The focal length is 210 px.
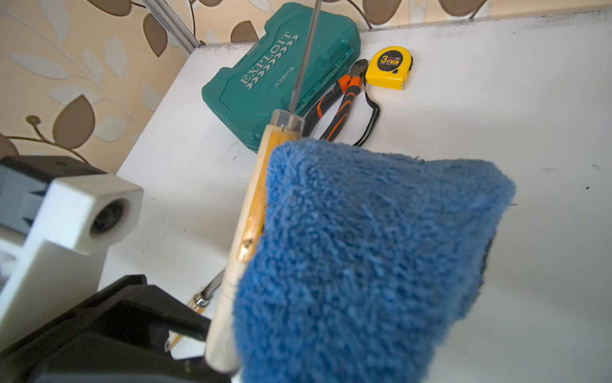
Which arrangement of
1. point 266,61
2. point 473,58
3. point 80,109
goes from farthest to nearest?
point 80,109 → point 266,61 → point 473,58

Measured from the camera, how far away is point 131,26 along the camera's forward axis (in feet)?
1.691

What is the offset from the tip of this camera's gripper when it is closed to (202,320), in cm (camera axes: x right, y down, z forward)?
(-7.7, 3.7, 5.6)

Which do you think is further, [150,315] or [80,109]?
[80,109]

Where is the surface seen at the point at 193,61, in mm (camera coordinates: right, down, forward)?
(-318, -319, 581)

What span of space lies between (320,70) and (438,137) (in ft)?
0.616

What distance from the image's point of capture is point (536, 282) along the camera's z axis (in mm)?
192

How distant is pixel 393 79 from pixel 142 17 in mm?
631

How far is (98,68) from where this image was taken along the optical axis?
19.03 inches

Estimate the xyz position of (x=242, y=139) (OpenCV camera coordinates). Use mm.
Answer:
(-105, -69, 327)

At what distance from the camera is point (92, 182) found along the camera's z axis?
0.114 meters

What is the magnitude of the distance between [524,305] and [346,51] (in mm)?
354

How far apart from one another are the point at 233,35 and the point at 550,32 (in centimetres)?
58.4

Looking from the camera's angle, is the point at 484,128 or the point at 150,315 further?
the point at 484,128

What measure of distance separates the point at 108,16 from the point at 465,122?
736 mm

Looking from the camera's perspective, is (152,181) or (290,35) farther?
(152,181)

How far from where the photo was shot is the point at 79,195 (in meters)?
0.102

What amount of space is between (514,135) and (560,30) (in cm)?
16.3

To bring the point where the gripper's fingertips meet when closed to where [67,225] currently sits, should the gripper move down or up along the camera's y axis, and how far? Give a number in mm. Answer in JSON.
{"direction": "up", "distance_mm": 35}

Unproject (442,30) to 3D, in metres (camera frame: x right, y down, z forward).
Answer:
(0.207, -0.230, 0.337)

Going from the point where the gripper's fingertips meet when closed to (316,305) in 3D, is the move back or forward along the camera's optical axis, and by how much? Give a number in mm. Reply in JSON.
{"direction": "back", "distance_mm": 46}

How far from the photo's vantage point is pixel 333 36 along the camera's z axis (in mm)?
326

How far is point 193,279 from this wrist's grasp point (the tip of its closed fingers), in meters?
0.290

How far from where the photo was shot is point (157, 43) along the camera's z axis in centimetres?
56.7

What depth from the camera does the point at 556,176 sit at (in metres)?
0.216

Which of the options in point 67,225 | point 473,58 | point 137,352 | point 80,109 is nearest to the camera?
point 67,225

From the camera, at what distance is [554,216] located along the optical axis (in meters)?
0.205
